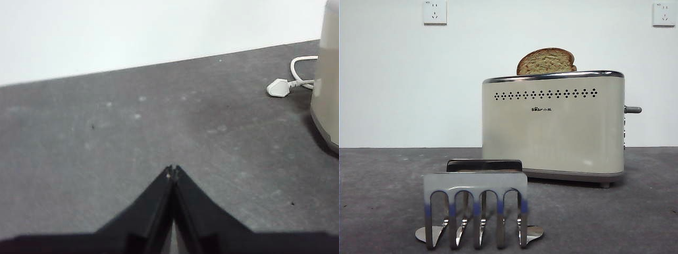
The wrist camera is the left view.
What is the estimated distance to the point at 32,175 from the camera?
39.5cm

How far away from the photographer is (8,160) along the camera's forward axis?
427mm

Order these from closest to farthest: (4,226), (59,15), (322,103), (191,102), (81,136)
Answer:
(4,226) < (322,103) < (81,136) < (191,102) < (59,15)

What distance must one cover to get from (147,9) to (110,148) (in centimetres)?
37.7

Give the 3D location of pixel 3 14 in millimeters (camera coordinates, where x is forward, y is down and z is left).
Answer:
(607, -229, 337)

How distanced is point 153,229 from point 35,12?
25.85 inches

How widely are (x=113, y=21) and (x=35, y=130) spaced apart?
305 millimetres

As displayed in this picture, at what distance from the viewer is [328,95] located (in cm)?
36.7

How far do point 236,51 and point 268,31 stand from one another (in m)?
0.095

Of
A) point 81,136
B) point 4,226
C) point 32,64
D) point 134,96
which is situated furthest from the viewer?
point 32,64

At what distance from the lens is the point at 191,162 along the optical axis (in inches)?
15.41

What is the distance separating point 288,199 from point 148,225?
28.2cm

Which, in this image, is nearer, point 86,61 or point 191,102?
point 191,102

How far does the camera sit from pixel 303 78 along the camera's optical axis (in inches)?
23.53

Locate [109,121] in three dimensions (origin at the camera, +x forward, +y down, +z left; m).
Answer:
(0.503, -0.010, 0.102)

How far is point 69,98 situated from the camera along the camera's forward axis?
1.956 feet

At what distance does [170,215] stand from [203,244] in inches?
1.83

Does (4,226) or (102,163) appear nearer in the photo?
(4,226)

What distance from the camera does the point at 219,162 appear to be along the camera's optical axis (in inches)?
15.23

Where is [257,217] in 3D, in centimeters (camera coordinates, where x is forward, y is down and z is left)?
(30.7, 9.2, -9.0)

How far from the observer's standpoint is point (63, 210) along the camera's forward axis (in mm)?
337

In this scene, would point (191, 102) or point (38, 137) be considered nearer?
point (38, 137)

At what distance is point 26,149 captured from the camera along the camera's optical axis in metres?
0.447
